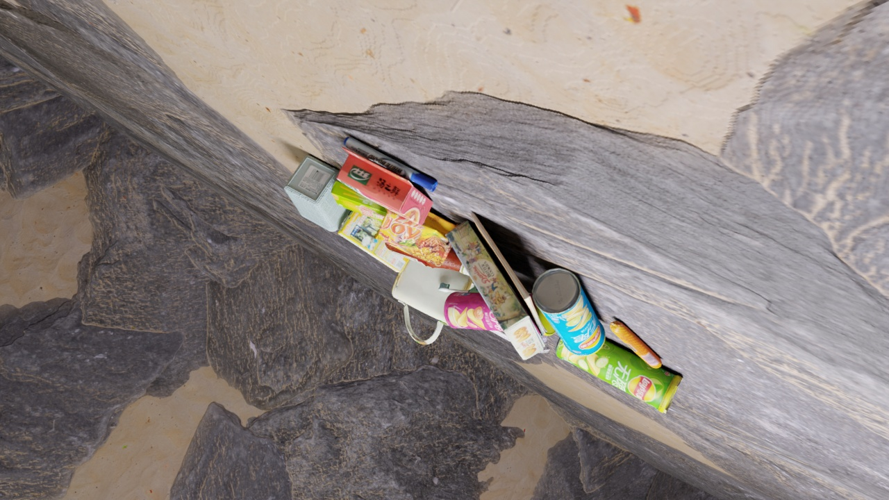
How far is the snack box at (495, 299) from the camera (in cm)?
98.5
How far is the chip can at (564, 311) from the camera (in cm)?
97.4
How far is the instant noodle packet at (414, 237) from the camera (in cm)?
102.5
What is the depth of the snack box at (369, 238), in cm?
119.9
